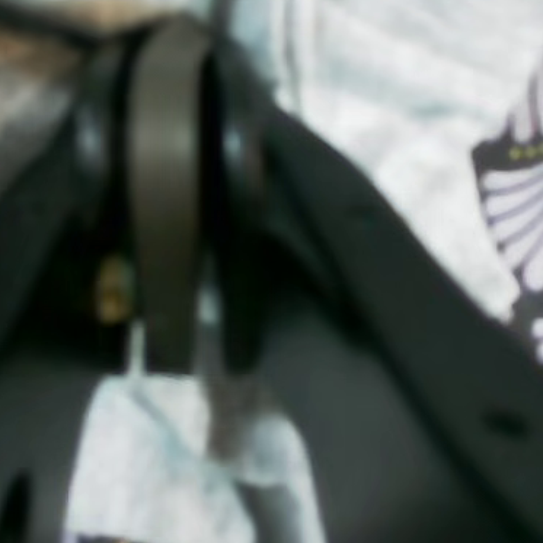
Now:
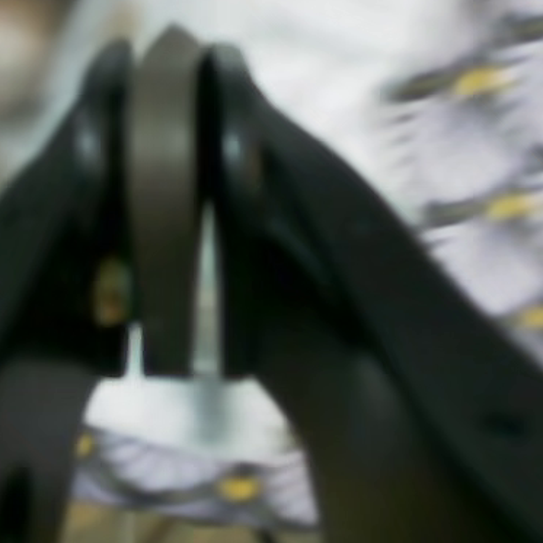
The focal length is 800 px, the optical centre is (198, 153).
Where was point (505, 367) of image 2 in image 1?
on the gripper
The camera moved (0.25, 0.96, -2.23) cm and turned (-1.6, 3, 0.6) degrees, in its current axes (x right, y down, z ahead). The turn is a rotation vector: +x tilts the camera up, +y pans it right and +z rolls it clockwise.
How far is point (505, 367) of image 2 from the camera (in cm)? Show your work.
Match in image 1: it moves with the camera, so can't triangulate
Depth by eye ~ 6.3 cm
